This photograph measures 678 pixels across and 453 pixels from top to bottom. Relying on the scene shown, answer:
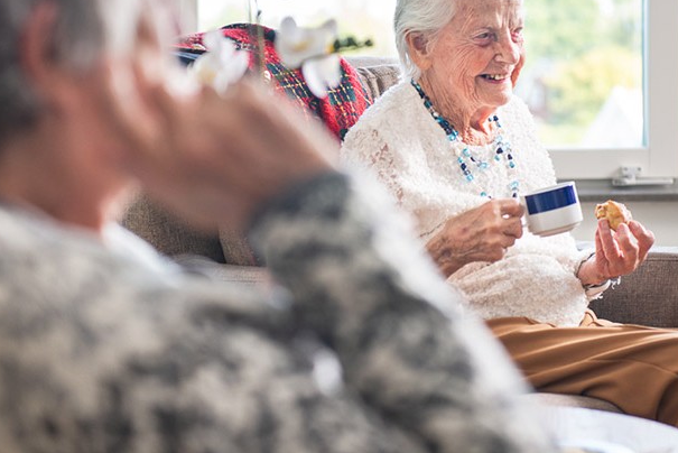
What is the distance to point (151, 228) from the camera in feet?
8.40

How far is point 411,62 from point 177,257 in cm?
65

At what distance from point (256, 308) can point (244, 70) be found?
1.17 metres

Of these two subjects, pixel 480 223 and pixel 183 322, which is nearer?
pixel 183 322

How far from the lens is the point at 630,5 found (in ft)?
13.0

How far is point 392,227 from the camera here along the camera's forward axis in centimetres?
70

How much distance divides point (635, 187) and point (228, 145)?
134 inches

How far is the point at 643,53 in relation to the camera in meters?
3.98

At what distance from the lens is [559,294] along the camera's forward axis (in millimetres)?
2425

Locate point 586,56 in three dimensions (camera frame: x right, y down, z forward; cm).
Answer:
(82, -56, 401)

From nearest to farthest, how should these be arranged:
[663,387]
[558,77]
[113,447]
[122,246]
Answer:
1. [113,447]
2. [122,246]
3. [663,387]
4. [558,77]

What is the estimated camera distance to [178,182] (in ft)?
2.35

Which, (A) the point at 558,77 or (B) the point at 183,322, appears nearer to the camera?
(B) the point at 183,322

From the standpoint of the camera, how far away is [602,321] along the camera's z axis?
255 centimetres

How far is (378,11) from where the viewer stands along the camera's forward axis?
4031mm

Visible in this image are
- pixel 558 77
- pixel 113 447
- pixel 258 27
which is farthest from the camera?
pixel 558 77

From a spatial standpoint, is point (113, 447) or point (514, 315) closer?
point (113, 447)

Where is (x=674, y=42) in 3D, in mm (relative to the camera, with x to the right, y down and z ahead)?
(1081, -595, 3915)

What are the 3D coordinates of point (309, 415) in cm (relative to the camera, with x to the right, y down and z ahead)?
(-1, 10, 63)

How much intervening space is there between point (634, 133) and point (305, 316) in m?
3.50

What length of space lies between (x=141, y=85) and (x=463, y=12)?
1.88m

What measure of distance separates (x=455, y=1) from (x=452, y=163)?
1.13 ft

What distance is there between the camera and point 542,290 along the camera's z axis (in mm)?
2412
